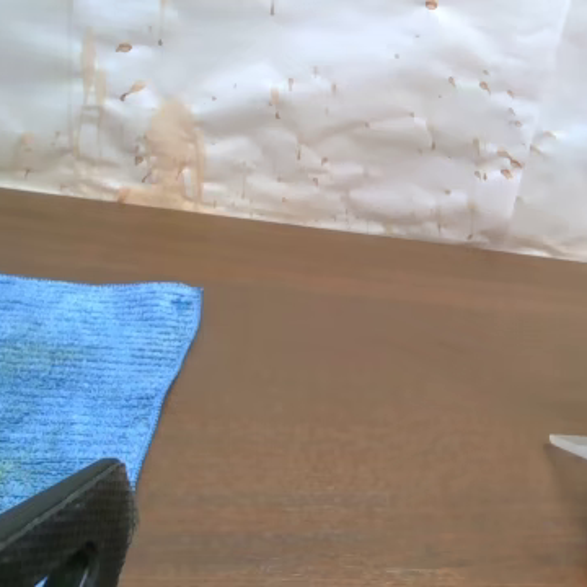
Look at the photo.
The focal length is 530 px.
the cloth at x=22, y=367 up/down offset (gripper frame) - 11.7 cm down
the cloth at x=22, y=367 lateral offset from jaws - 23.9 cm left
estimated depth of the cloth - 33.6 cm
